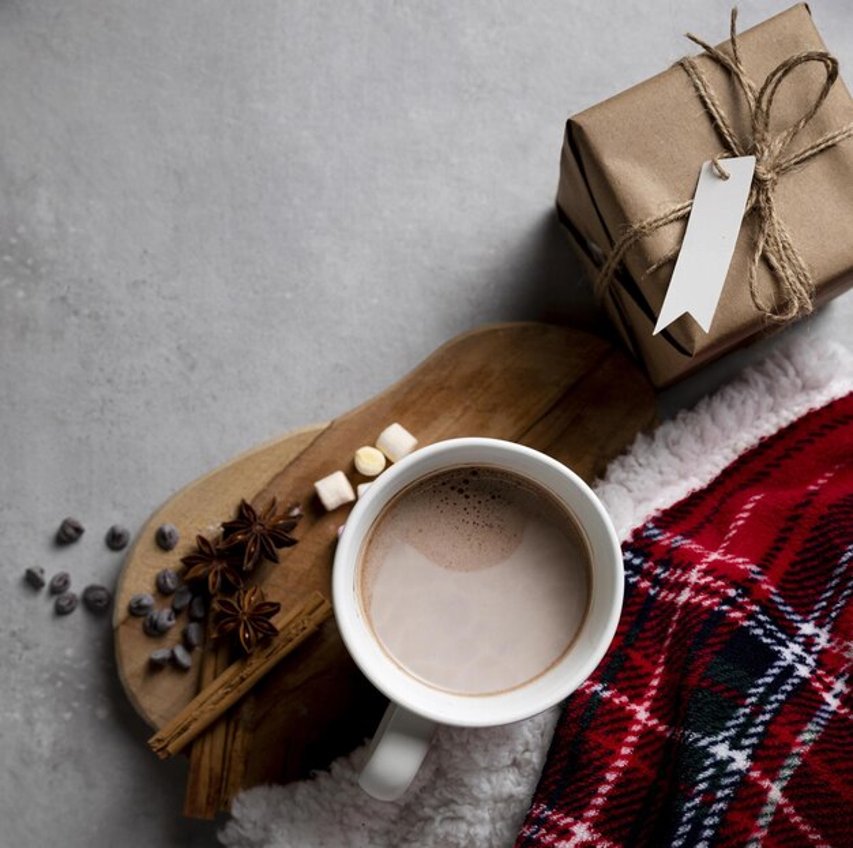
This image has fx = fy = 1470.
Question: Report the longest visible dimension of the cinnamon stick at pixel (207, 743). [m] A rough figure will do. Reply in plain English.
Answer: In the real world, the longest dimension of the cinnamon stick at pixel (207, 743) is about 0.07 m.

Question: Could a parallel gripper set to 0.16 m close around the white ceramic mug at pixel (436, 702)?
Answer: Yes

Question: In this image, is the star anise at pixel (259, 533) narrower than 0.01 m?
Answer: No

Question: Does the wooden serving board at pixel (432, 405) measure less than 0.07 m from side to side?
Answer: No

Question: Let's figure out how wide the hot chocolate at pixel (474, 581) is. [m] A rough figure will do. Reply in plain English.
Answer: Measured across, the hot chocolate at pixel (474, 581) comes to 0.08 m.

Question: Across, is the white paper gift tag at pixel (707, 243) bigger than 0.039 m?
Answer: No

